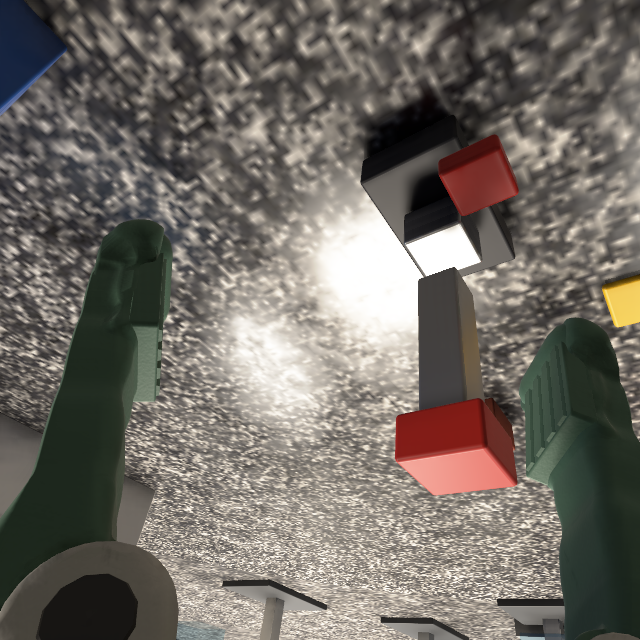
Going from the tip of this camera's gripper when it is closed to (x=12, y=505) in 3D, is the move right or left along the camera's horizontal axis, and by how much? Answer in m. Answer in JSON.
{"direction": "left", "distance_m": 0.049}

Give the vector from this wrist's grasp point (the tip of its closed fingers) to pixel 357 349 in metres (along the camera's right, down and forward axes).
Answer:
(0.024, 0.029, 0.316)

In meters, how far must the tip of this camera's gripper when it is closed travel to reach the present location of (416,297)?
0.26

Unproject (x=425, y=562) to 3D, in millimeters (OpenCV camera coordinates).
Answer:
(203, 466, 936)

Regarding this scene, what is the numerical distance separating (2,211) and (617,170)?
0.43m

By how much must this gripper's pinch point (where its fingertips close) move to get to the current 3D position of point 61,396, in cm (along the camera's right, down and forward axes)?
(-5.1, 1.4, -5.8)

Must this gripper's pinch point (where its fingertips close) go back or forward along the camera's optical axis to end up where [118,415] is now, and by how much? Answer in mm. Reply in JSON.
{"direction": "back", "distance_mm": 57}

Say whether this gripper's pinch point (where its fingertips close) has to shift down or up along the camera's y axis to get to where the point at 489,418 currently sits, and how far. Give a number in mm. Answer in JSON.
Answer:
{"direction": "down", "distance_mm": 41}

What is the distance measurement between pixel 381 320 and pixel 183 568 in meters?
1.10

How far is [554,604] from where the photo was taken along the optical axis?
101.2 centimetres

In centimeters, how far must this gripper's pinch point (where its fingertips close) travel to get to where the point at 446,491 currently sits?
11.7

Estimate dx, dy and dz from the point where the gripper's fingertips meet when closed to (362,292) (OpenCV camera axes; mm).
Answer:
(24, -20, 257)

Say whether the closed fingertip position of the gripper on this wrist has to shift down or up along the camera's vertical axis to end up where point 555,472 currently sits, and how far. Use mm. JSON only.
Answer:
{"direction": "down", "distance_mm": 35}

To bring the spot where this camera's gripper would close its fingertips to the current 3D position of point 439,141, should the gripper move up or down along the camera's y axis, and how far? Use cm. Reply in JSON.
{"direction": "up", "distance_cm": 9.5}

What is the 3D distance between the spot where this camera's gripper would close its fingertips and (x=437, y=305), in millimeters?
118

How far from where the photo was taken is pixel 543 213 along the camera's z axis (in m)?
0.32

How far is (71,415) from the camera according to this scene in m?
0.07

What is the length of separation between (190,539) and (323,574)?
1.031 feet

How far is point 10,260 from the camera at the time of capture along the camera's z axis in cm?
41.6

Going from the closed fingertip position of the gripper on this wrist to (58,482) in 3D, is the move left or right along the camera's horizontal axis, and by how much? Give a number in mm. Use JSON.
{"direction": "left", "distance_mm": 45}
